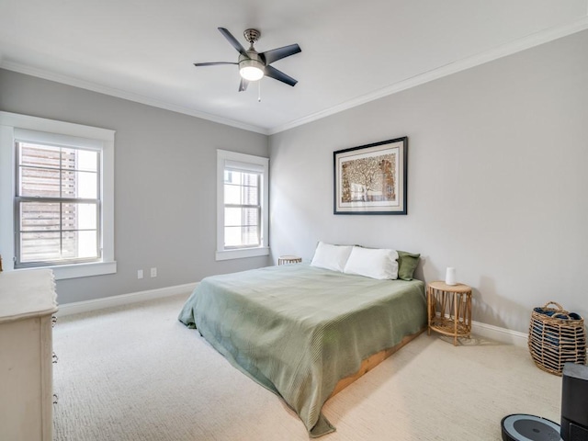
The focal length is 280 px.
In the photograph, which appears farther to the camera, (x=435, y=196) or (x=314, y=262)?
(x=314, y=262)

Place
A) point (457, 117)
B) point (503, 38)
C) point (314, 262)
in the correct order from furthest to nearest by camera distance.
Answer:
point (314, 262), point (457, 117), point (503, 38)

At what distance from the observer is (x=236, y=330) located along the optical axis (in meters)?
2.27

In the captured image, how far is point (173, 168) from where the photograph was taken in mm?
4004

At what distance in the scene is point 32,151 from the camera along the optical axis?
306cm

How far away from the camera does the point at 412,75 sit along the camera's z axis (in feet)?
10.2

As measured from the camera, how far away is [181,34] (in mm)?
2379

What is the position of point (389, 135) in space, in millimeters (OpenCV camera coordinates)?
(1190, -1064, 3453)

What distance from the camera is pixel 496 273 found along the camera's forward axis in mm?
2658

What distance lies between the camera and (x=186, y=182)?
163 inches

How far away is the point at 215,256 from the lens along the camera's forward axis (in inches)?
176

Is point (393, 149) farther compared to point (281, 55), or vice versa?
point (393, 149)

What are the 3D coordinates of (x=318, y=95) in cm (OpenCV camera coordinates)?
(32, -164, 361)

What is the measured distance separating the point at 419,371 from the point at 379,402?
56 centimetres

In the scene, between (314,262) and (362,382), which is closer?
(362,382)

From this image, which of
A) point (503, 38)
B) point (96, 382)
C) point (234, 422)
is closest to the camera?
point (234, 422)

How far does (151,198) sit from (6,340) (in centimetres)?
298

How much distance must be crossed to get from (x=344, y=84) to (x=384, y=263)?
85.4 inches

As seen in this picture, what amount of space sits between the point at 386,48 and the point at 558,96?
1.50 metres

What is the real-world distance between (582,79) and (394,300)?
2.35m

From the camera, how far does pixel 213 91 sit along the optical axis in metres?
3.50

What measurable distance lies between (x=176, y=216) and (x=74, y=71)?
2.00m

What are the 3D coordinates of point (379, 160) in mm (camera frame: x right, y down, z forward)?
(1098, -769, 3527)
